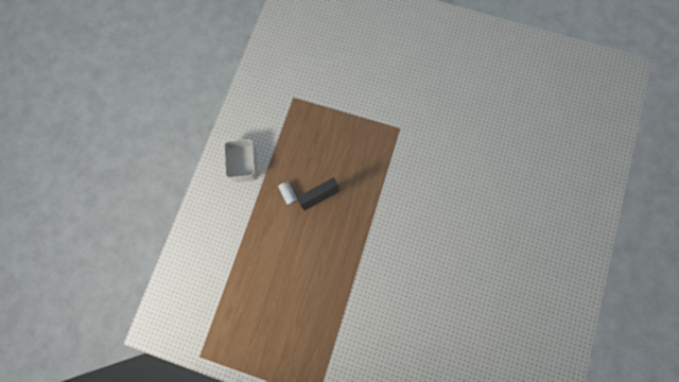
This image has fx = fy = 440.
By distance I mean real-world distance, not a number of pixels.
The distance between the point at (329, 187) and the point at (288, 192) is 4.5 inches.
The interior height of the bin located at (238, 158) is 1.7 inches.
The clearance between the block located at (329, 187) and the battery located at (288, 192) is 0.3 inches.
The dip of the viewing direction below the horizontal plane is 78°.
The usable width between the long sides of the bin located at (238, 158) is 2.5 inches.
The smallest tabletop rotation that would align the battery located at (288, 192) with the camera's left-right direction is 63°.
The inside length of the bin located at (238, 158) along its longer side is 3.4 inches.
